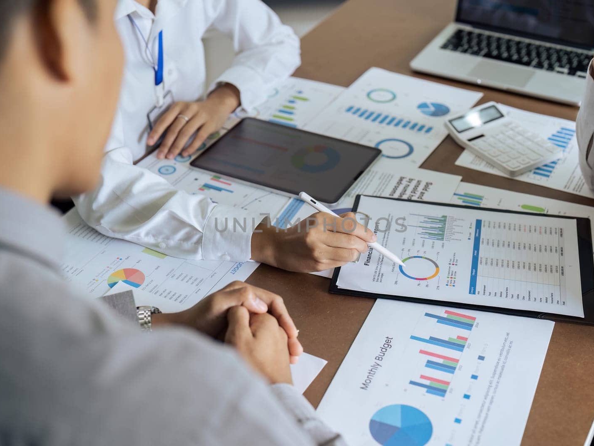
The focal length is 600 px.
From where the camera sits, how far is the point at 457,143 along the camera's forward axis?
1317mm

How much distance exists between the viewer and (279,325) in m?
0.84

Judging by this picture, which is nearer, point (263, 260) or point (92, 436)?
point (92, 436)

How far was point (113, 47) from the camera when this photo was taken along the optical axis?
21.0 inches

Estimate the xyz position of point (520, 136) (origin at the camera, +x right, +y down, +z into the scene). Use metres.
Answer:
(0.49, -0.19, 1.30)

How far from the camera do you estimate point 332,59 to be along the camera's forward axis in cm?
167

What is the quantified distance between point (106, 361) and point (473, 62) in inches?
56.4

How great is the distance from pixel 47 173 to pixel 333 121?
98 centimetres

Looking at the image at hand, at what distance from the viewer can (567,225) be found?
1061 mm

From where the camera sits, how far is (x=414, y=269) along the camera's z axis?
966 millimetres

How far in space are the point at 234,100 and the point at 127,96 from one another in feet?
0.80

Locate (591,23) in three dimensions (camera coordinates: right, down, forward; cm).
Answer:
(75, -51, 152)

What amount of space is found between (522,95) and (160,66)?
0.88m

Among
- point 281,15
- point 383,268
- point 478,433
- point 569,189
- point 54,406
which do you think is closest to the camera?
point 54,406

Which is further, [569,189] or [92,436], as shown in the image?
[569,189]

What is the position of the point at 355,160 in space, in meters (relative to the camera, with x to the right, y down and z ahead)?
(0.12, -0.13, 1.24)

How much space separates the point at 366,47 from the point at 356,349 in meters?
1.13

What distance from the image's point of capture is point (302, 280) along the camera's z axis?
0.98m

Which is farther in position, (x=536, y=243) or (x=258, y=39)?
(x=258, y=39)

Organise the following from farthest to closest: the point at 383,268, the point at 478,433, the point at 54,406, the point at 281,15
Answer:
1. the point at 281,15
2. the point at 383,268
3. the point at 478,433
4. the point at 54,406

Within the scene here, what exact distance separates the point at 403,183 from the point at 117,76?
2.43 ft

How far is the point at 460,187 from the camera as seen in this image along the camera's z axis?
1.18m

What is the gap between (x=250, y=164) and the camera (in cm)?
123
